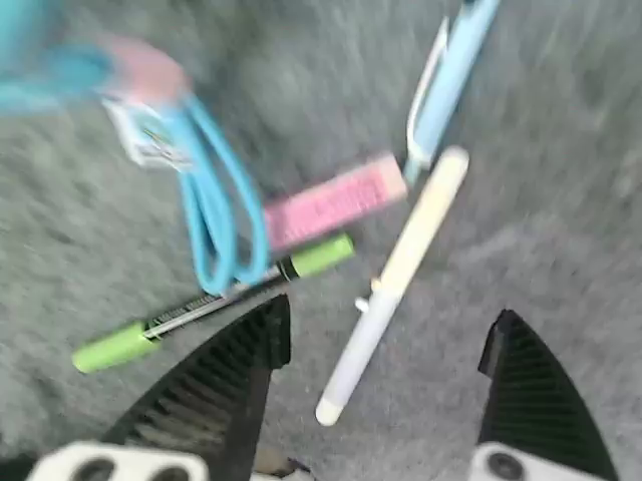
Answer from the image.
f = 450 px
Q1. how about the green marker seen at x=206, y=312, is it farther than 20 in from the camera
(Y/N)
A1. N.

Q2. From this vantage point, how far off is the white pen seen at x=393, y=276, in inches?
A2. 7.5 in.

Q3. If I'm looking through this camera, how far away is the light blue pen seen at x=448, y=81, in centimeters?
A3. 16.7 cm.

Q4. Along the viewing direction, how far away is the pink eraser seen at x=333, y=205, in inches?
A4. 6.9 in.

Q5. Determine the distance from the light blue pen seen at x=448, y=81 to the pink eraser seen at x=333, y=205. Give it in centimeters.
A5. 6.2 cm.

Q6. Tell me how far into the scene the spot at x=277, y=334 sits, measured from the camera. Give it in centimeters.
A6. 11.9 cm.

